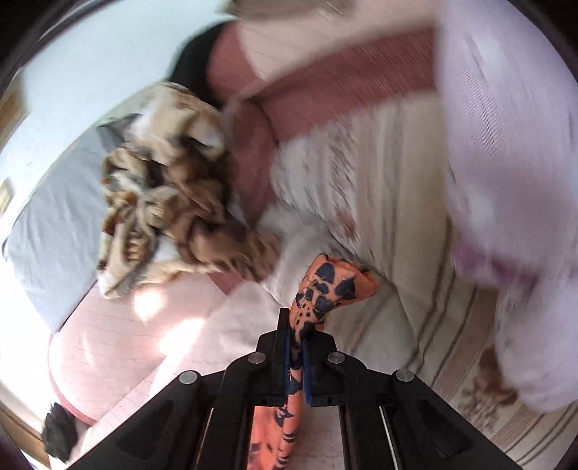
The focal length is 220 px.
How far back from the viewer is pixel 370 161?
22.3 centimetres

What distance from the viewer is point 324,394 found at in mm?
66

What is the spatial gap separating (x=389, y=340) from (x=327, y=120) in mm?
291

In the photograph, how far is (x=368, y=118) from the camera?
0.667 feet

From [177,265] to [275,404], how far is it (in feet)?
1.292

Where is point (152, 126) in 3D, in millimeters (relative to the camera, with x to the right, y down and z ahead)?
(-212, -194, 248)

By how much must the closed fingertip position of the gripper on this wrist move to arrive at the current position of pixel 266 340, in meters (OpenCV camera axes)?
(-0.013, 0.001, -0.037)

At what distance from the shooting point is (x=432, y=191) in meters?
0.172

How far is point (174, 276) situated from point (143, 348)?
7.73 inches

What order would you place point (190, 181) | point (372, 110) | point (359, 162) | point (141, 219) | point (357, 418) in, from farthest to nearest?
point (141, 219) → point (190, 181) → point (359, 162) → point (372, 110) → point (357, 418)

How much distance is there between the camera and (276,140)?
38.7 centimetres

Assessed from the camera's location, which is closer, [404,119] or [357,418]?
[357,418]

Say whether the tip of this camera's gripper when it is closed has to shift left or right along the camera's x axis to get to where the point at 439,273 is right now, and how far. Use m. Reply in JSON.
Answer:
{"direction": "right", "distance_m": 0.148}

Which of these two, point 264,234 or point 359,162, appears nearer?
point 359,162

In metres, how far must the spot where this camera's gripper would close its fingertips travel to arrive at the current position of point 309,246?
0.227

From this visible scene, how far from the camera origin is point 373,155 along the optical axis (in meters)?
0.217

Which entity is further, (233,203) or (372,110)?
(233,203)

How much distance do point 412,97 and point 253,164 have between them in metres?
0.305

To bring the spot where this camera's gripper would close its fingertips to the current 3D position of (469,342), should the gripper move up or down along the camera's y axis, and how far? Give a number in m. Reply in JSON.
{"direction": "down", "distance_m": 0.056}

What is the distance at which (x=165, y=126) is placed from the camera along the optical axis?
0.250 meters

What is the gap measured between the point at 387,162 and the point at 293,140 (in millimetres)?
194

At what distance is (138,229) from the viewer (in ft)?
1.204

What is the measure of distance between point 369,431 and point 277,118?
40.7 cm

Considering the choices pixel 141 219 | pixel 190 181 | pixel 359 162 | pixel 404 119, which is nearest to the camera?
pixel 404 119

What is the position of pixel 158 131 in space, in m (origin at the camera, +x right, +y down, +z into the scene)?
(-0.203, -0.185, 0.252)

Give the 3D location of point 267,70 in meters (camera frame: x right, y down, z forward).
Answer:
(-0.033, -0.242, 0.218)

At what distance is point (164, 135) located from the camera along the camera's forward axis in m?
0.258
